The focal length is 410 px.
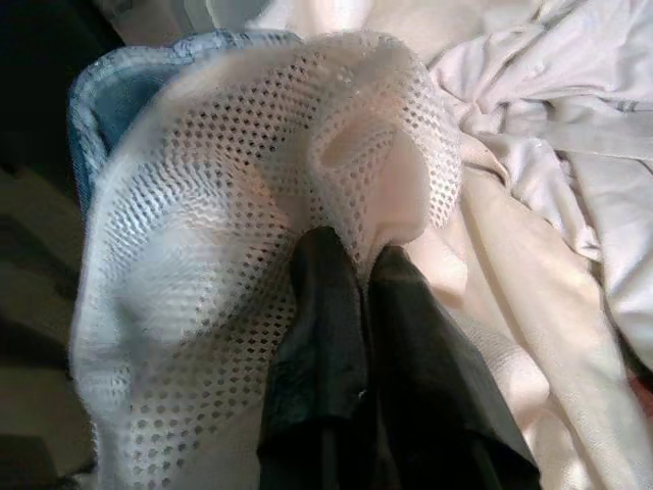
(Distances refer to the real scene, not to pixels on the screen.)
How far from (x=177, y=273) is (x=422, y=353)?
5.9 centimetres

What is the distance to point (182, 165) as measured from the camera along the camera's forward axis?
101 mm

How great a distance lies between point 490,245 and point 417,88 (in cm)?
16.8

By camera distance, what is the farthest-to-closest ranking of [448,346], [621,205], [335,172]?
[621,205]
[335,172]
[448,346]

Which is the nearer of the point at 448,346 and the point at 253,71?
the point at 448,346

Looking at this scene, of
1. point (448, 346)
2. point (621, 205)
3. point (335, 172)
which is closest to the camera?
point (448, 346)

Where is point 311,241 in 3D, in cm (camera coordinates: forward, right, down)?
(9.2, -0.3, 0.0)

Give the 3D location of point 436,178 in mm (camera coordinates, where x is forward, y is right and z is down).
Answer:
(112, 29, -17)

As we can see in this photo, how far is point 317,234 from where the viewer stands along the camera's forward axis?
94mm

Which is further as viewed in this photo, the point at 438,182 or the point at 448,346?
the point at 438,182

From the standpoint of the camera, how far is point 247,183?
10.2 centimetres

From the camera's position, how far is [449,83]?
301 mm

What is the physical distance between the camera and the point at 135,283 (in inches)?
3.91

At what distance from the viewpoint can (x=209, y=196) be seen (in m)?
0.10

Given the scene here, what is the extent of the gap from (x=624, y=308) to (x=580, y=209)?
0.06 metres

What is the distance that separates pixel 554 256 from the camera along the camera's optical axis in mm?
240

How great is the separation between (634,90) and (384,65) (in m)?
0.24

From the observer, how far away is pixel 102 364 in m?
0.10

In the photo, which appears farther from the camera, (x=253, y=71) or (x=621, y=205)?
(x=621, y=205)

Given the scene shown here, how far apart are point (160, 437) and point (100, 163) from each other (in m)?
0.07

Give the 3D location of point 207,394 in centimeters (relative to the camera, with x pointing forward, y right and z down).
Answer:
(8.3, -2.4, 3.1)

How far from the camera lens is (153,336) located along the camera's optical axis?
0.09 m

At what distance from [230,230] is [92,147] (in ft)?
0.14
